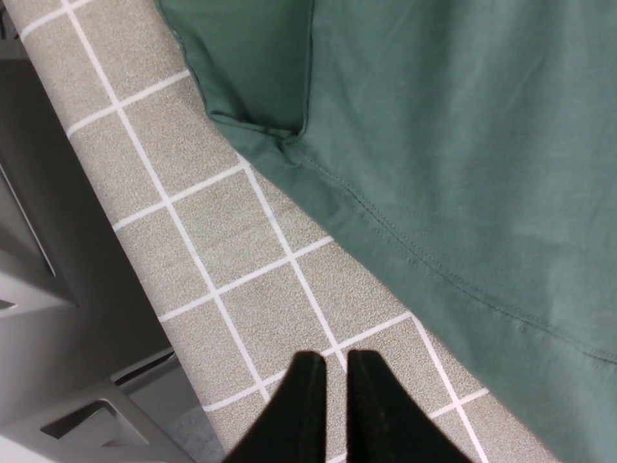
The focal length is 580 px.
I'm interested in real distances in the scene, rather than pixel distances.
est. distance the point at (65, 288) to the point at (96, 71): 276 millimetres
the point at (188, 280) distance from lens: 273 millimetres
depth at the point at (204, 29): 263 millimetres
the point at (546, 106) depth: 260 millimetres
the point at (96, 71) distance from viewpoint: 268 millimetres
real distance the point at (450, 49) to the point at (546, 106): 50 millimetres
